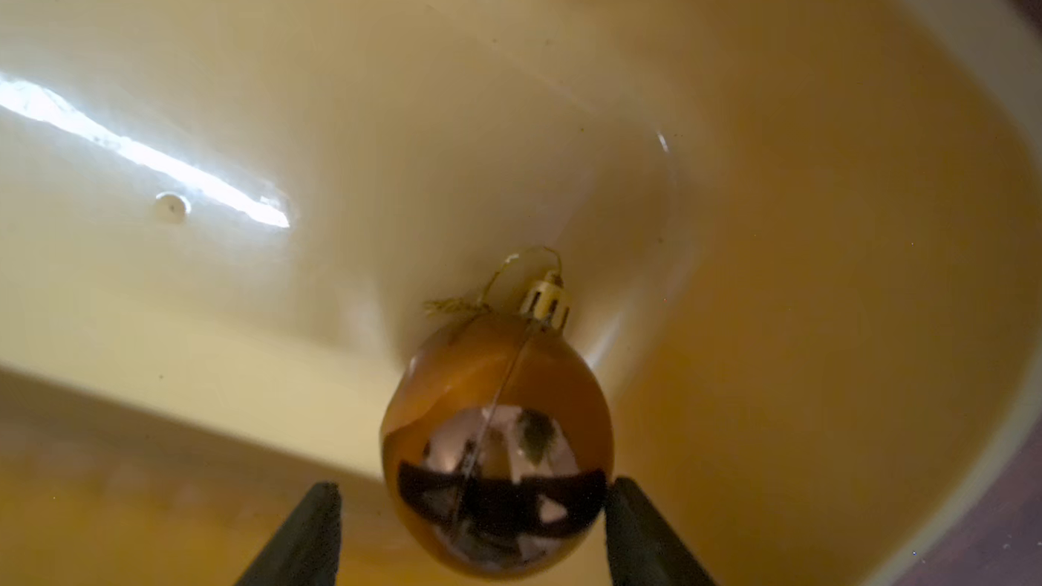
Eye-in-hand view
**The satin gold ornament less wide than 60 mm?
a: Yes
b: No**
a: Yes

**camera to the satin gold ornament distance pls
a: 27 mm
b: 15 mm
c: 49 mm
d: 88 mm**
d: 88 mm

